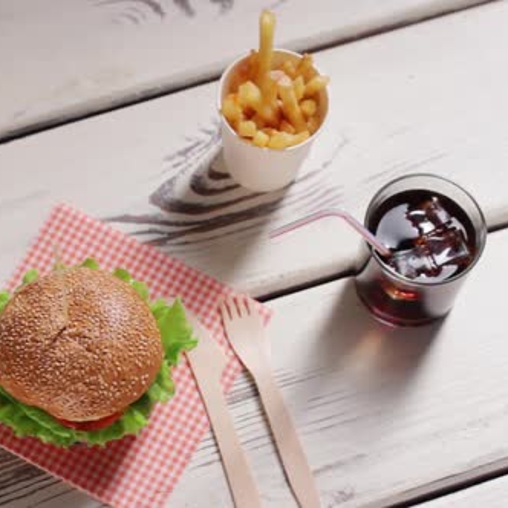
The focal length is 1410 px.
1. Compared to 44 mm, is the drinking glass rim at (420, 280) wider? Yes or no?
yes
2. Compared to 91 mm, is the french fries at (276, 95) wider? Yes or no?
no
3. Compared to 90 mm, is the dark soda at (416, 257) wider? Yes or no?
no
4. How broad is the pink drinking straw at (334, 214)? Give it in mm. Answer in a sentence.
To grasp the pink drinking straw at (334, 214), the gripper must open about 4 mm.
